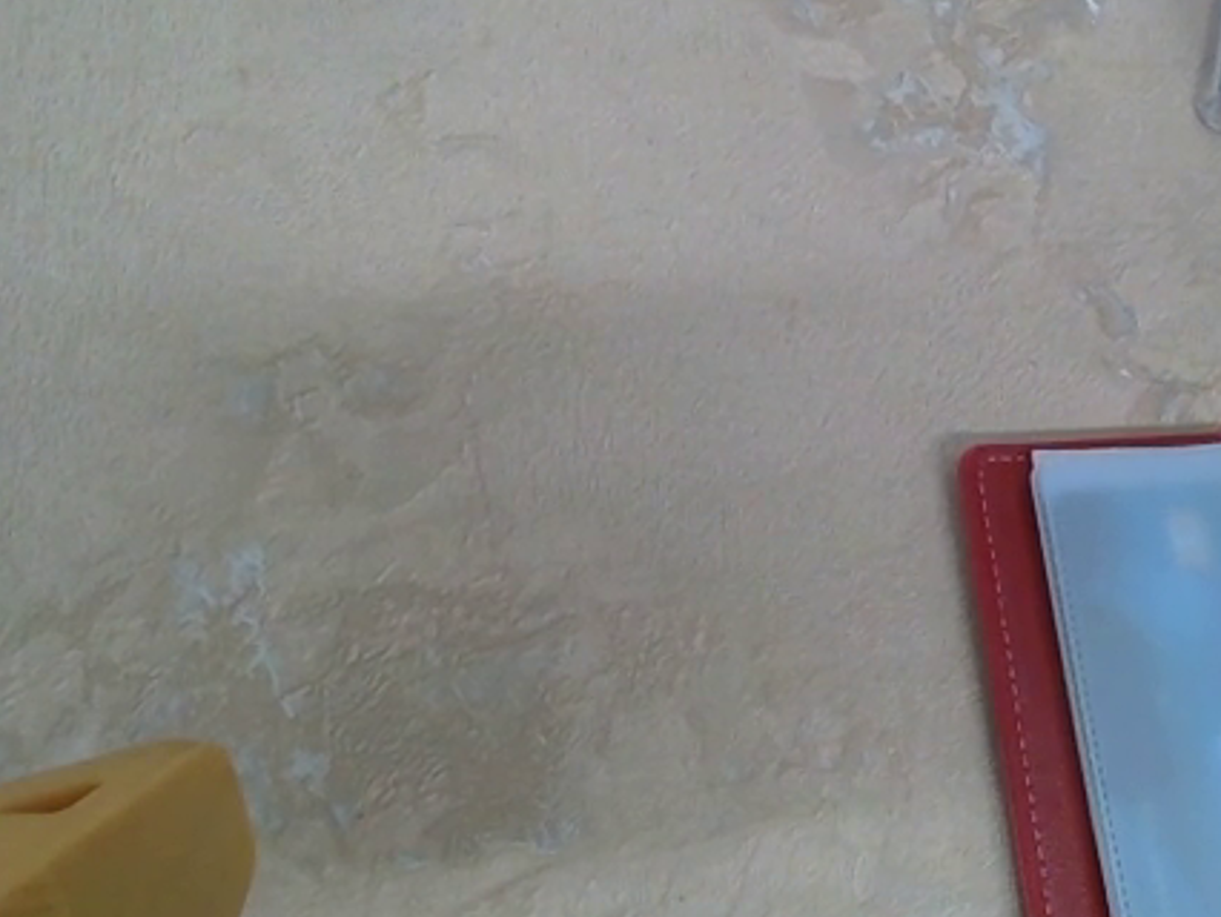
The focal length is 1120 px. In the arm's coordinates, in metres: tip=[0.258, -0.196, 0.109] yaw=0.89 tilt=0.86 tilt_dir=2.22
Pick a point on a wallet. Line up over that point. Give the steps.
Wallet: pixel (1210, 603)
Going straight down, the gripper lands at: (623, 787)
Error right in the image ≈ 0.105 m
Error up in the image ≈ 0.034 m
Image right, in the arm's axes = (cos(yaw), sin(yaw)) = (cos(0.89), sin(0.89)) = (0.629, 0.777)
Image up, in the arm's axes = (-sin(yaw), cos(yaw)) = (-0.777, 0.629)
Move = error right × image right + error up × image up = 0.105 × (0.629, 0.777) + 0.034 × (-0.777, 0.629) = (0.040, 0.103) m
Goal = tip + move = (0.258, -0.196) + (0.040, 0.103) = (0.298, -0.093) m
Length of the move = √(0.040² + 0.103²) = 0.110 m
Lined up already (within 0.02 m)? 0.110 ≥ 0.02, so no
